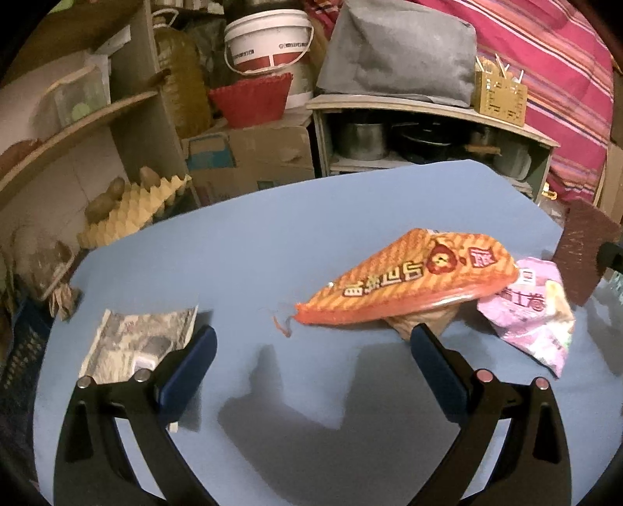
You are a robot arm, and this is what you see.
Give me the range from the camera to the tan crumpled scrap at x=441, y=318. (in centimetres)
11.8 centimetres.
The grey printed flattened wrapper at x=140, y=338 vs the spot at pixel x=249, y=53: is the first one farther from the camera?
No.
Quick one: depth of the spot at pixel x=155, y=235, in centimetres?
26.2 centimetres.
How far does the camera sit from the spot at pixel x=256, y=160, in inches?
20.7 inches.
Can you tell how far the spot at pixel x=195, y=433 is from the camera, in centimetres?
10.5 centimetres.
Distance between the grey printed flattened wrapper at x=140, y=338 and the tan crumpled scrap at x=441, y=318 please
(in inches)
8.0 inches.
